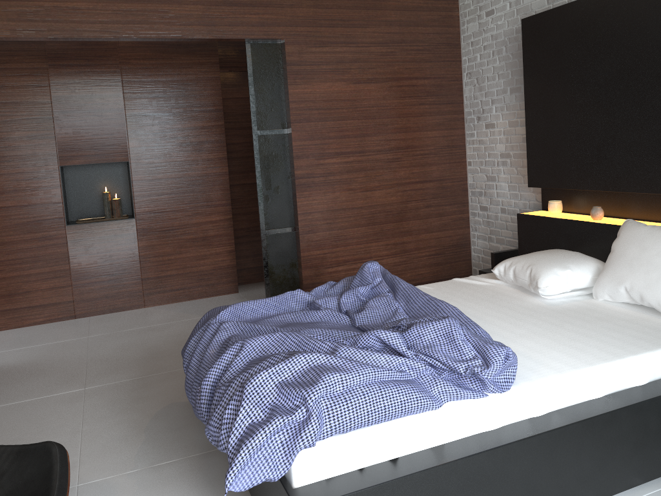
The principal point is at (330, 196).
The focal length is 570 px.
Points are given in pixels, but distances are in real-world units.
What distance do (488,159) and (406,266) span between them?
107 cm

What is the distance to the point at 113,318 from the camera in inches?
189

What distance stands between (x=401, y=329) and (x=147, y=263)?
3.46m

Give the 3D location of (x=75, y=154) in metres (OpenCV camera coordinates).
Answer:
(-2.13, -0.36, 4.77)

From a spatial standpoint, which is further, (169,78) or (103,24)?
(169,78)

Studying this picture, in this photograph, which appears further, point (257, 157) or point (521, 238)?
point (257, 157)

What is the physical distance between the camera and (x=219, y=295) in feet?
17.3

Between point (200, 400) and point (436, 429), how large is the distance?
0.80 m

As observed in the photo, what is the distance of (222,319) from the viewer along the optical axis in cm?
257

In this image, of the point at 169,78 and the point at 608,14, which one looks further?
the point at 169,78

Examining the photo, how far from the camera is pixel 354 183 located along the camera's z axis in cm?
439

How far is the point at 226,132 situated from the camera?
553cm

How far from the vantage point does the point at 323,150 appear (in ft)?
14.0

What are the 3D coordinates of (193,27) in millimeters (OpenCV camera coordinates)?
(-933, -1153, 3878)

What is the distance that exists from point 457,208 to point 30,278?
11.7 ft

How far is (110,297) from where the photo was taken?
4933 millimetres

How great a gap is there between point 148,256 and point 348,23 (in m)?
2.63

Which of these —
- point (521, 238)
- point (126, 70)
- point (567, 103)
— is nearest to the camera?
point (567, 103)

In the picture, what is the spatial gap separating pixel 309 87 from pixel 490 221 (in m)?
1.78

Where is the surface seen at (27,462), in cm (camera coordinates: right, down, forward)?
(-91, 80, 172)

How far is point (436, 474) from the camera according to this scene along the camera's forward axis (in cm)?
169

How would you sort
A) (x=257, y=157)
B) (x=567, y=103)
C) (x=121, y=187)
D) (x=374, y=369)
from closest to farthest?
(x=374, y=369), (x=567, y=103), (x=257, y=157), (x=121, y=187)

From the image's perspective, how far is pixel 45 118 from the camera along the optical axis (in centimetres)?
468
